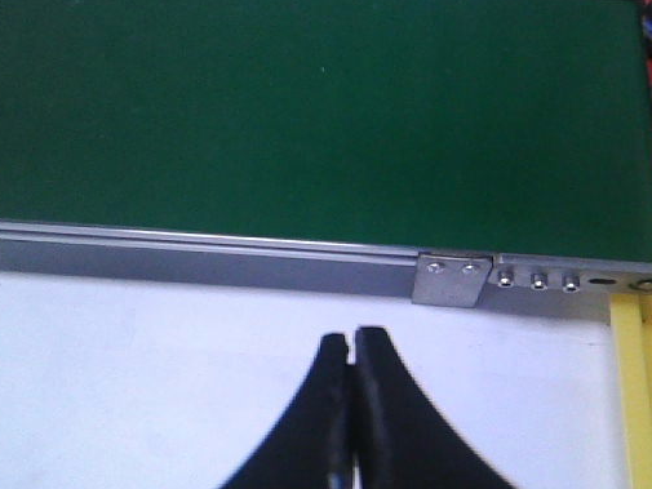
What's the range from the camera to the surface at [52, 449]? Use a full sentence. The distance between the camera and the surface at [52, 449] comes out to 0.329 m.
i need the depth for the surface at [579, 209]
Use a full sentence. Along the camera's viewing axis, the surface at [579, 209] is 0.284 m out.
What's the camera's distance to the surface at [598, 45]? Use a full sentence. The picture puts the surface at [598, 45] at a depth of 0.316 m.
Along the viewing direction, how far away is the surface at [581, 312]? Use a full sentence. The distance between the camera and the surface at [581, 312] comes out to 0.336 m.
